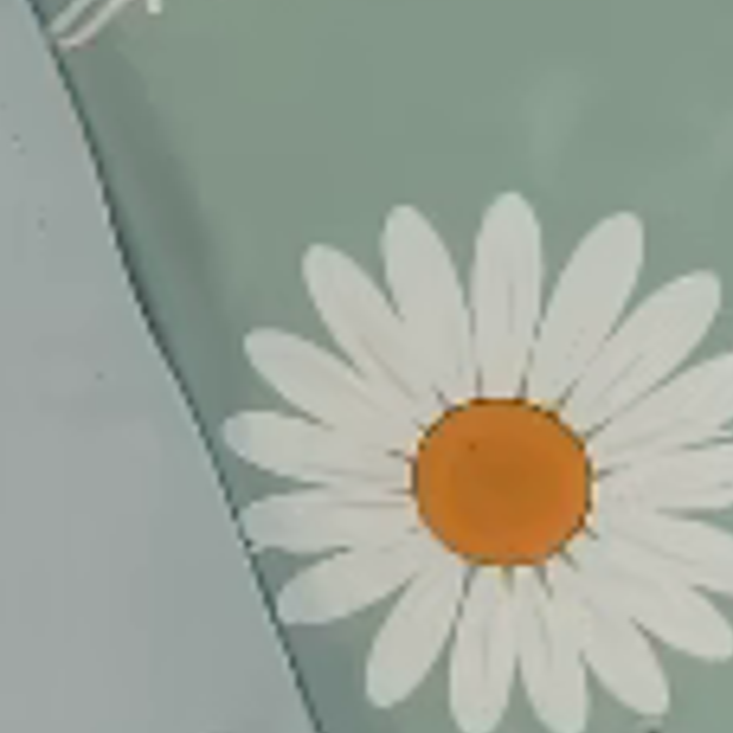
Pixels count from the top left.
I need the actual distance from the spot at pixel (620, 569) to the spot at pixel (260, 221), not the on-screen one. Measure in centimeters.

About 10.5 centimeters.

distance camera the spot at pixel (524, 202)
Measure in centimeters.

About 29.4 centimeters.

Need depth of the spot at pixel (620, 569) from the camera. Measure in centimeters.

About 31.2 centimeters.

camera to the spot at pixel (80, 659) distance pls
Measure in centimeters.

About 34.6 centimeters.

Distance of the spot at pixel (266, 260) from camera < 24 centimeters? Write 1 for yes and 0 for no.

0

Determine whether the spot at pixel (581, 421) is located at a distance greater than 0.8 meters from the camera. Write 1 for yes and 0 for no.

0

